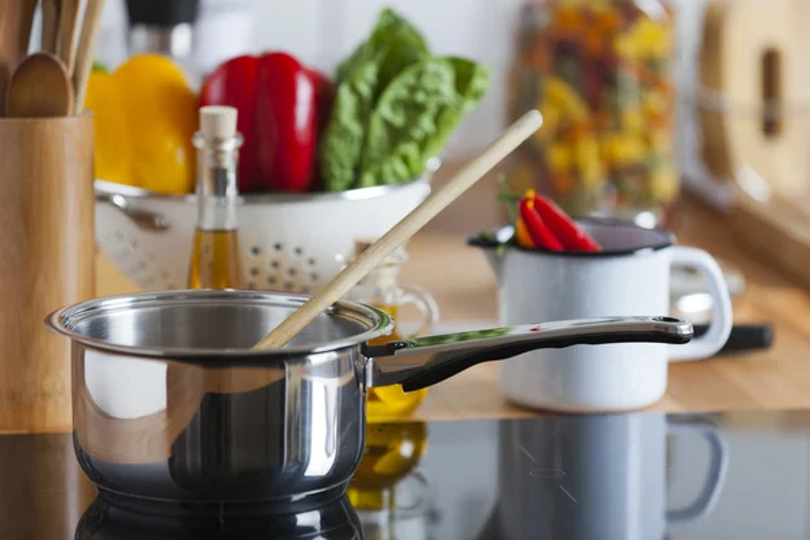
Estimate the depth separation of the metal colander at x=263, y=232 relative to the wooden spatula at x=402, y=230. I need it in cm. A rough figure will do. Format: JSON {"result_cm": 28}
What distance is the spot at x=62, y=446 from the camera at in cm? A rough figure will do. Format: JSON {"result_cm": 124}
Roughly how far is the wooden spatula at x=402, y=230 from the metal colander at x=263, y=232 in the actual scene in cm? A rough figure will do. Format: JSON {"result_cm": 30}
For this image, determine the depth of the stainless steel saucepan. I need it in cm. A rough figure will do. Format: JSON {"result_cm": 106}
